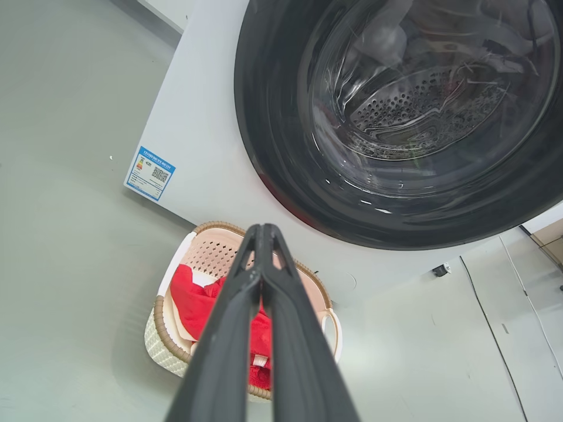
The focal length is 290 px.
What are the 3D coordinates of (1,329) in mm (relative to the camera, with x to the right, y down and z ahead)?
(-383, 162, 341)

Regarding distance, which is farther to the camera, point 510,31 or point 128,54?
point 128,54

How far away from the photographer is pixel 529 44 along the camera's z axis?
1.096 feet

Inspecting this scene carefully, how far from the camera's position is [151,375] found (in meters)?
0.423

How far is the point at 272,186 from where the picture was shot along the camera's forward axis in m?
0.462

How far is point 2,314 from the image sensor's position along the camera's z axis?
35.2 cm

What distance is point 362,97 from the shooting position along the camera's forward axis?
436mm

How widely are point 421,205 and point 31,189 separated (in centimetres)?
69.3

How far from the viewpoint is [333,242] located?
56.2cm

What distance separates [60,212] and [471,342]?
4.807ft

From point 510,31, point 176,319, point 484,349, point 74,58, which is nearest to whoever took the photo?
point 510,31

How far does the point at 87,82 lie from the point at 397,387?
1.174 metres

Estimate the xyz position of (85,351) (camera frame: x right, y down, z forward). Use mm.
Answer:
(-291, 209, 388)

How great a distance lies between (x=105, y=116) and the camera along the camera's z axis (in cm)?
69.5

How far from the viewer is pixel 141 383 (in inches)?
16.07

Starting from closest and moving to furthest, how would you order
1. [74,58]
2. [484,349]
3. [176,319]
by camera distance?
[176,319], [74,58], [484,349]

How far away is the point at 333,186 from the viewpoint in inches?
18.68

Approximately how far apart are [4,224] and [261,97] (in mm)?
462

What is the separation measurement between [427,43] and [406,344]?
0.854 metres

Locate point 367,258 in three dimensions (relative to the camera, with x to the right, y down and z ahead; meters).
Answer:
(0.171, 0.095, 0.580)

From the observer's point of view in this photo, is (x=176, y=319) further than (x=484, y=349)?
No

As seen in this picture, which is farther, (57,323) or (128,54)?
(128,54)

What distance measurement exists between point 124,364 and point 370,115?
0.541 meters
